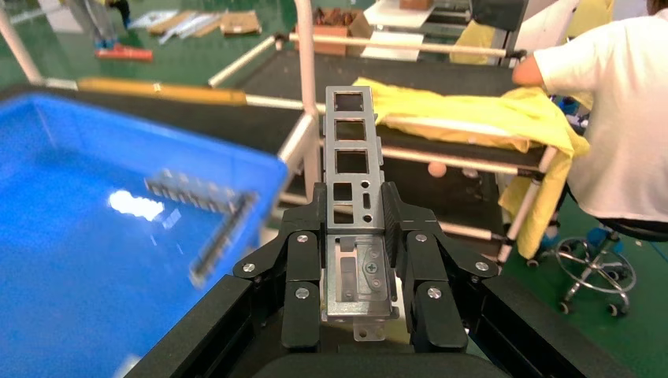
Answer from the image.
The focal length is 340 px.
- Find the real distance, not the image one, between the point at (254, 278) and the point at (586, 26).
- 3.0 metres
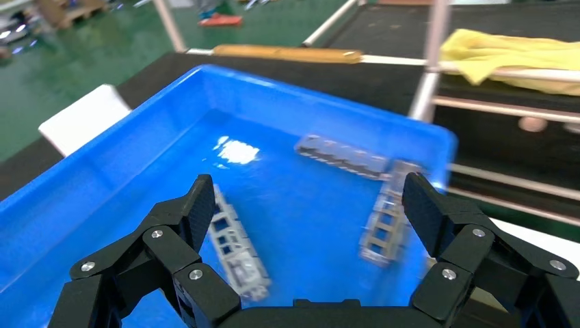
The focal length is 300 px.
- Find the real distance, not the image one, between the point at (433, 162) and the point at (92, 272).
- 0.3 metres
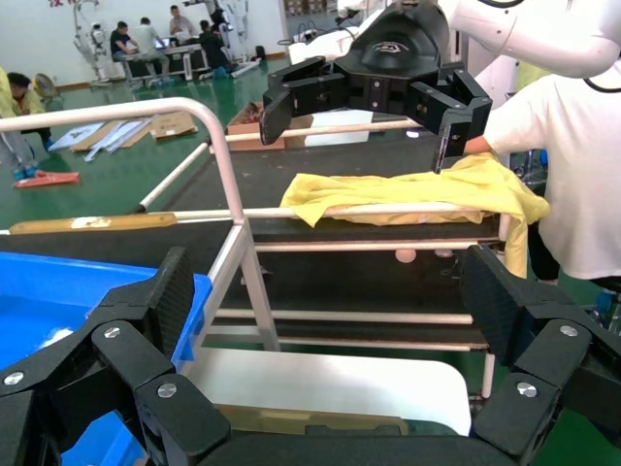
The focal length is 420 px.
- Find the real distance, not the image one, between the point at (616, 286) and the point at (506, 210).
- 0.7 metres
